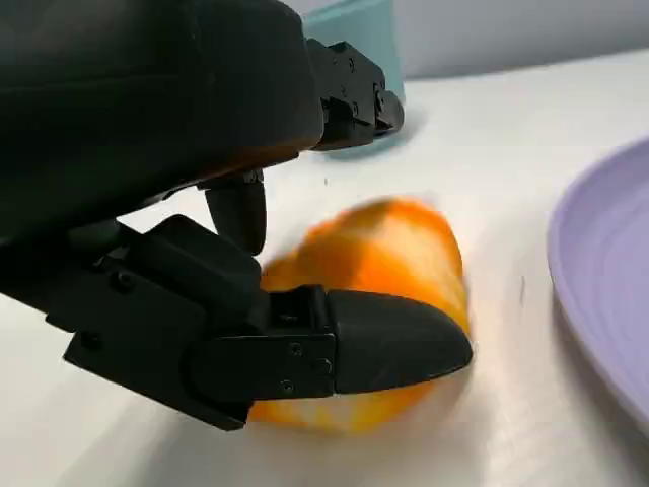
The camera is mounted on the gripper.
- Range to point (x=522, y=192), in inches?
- ~8 in
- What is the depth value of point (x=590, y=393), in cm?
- ~11 cm
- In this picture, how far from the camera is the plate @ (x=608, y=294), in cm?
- ~12 cm
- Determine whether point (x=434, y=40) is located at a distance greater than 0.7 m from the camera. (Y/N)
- N
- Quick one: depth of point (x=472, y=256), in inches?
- ~7 in
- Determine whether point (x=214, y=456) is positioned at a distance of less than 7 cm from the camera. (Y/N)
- N
